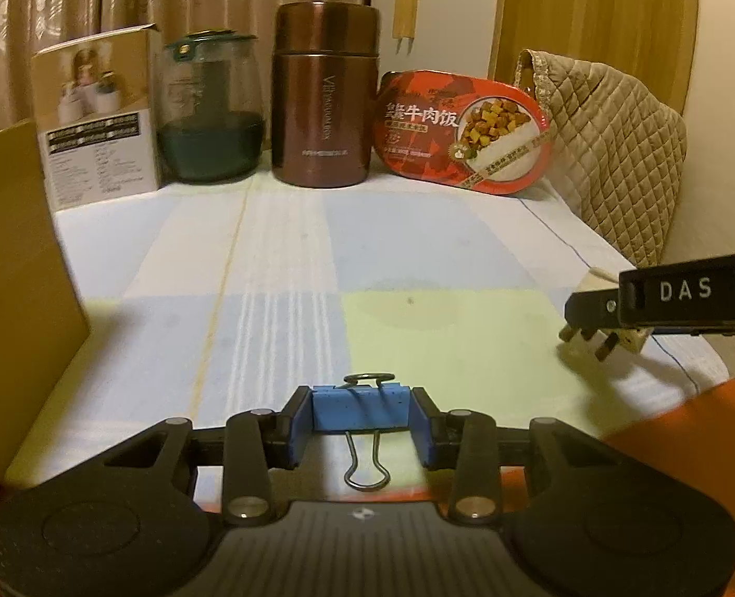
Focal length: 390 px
[request] dist the spot at (344, 241) to the spot at (667, 195)?
A) 56.3 inches
B) 122.1 inches
C) 26.0 inches
[reply] C) 26.0 inches
[request] Guess how far the spot at (344, 69) is from the lens.
A) 9.2 inches
B) 12.9 inches
C) 6.5 inches
[reply] B) 12.9 inches
[request] Depth to the spot at (567, 212), please.
A) 31.1 inches
B) 8.1 inches
C) 60.9 inches
D) 15.9 inches
[reply] D) 15.9 inches
[request] Camera-to-spot at (538, 23) range?
A) 6.8 inches
B) 10.6 inches
C) 16.5 inches
D) 25.7 inches
[reply] C) 16.5 inches
